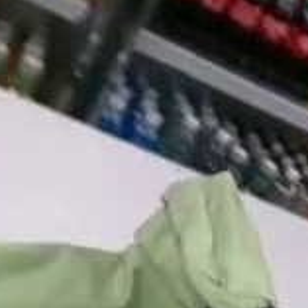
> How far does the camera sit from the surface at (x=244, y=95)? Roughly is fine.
53 in
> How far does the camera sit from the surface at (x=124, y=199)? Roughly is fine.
19 in
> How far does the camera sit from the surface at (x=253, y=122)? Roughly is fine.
65 in
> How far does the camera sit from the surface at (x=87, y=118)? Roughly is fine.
47 in
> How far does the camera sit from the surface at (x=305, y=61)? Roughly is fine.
54 in
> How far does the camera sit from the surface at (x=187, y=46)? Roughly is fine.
51 in
